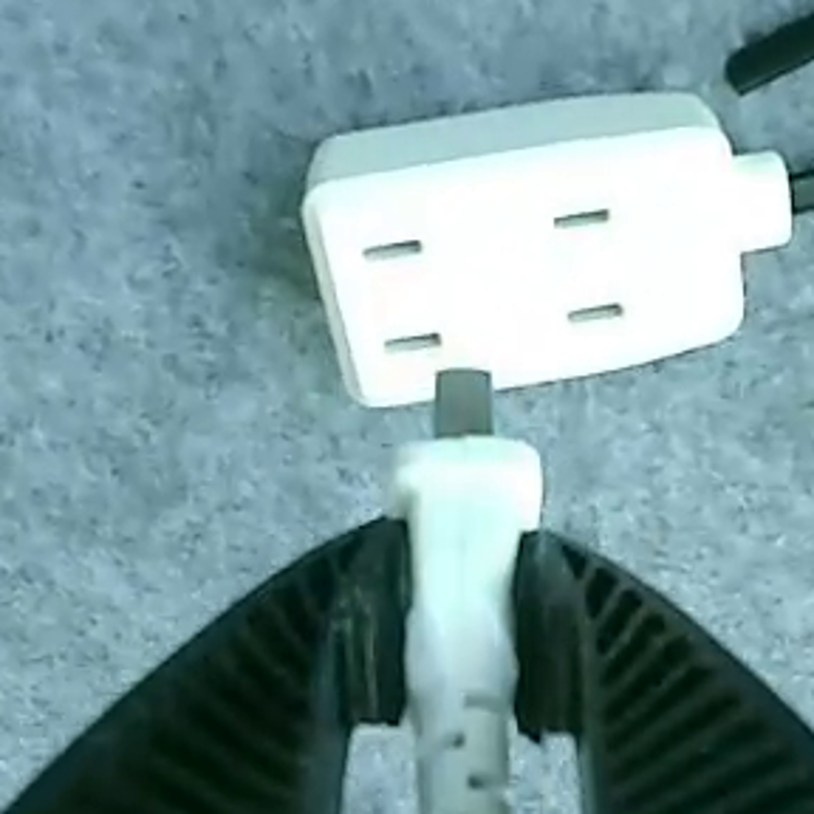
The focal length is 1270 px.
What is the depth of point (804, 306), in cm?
17.3
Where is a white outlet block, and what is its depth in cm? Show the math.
Position in the image: (524, 247)
Opposite edges: (317, 279), (788, 201)
Span in the image = √((788 - 317)² + (279 - 201)²) = 477 px
Physical span ≈ 5.8 cm
Depth = focal length × physical span / span in the image = 1270 × 5.8 / 477 = 15.4 cm
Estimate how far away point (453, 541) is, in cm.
12.5
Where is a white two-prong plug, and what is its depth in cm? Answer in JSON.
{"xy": [464, 504], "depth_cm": 12.6}
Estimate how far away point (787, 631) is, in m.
0.198
